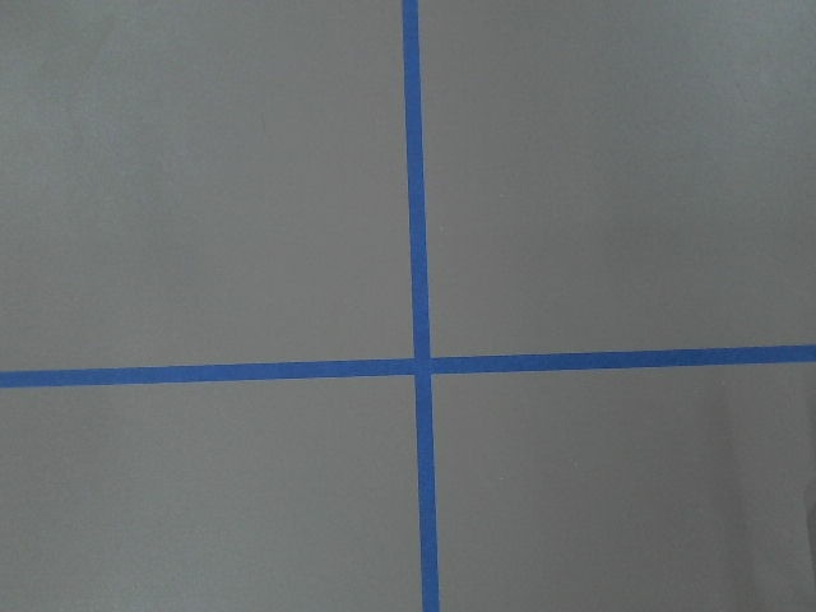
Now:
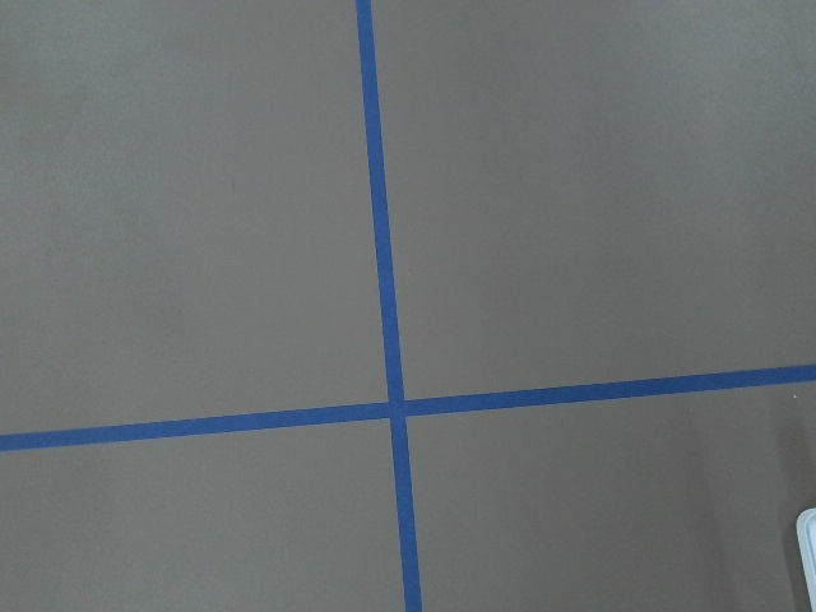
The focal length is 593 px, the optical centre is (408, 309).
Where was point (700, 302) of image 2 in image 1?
[741, 273]
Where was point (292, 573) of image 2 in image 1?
[308, 525]
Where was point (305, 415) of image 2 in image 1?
[328, 367]
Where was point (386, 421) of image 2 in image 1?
[411, 378]
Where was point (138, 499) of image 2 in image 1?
[154, 443]
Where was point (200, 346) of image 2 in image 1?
[223, 291]
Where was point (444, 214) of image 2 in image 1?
[481, 168]
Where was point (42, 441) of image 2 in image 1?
[58, 380]
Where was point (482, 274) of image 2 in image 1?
[517, 233]
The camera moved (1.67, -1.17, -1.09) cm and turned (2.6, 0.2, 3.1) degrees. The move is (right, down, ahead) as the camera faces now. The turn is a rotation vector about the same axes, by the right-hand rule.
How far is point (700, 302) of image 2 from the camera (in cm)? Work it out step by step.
Match in image 1: (741, 273)
Lens distortion: small
Corrected for the turn = (741, 273) rotated by (-2.6, -0.2, -3.1) degrees = (736, 282)
Shift in x = 736 - 700 = 36 px
Pixels from centre = 736 - 408 = 328 px
Depth = (focal length * move right - pixels from centre * move ahead) / shift = (593 * 1.67 - 328 * (-1.09)) / 36 = (990.31 - (-357.52)) / 36 = 1347.83 / 36 = 37.4 cm
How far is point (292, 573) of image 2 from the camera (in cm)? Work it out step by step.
Match in image 1: (308, 525)
Lens distortion: small
Corrected for the turn = (308, 525) rotated by (-2.6, -0.2, -3.1) degrees = (317, 561)
Shift in x = 317 - 292 = 25 px
Pixels from centre = 317 - 408 = -91 px
Depth = (focal length * move right - pixels from centre * move ahead) / shift = (593 * 1.67 - (-91) * (-1.09)) / 25 = (990.31 - 99.19) / 25 = 891.12 / 25 = 35.6 cm
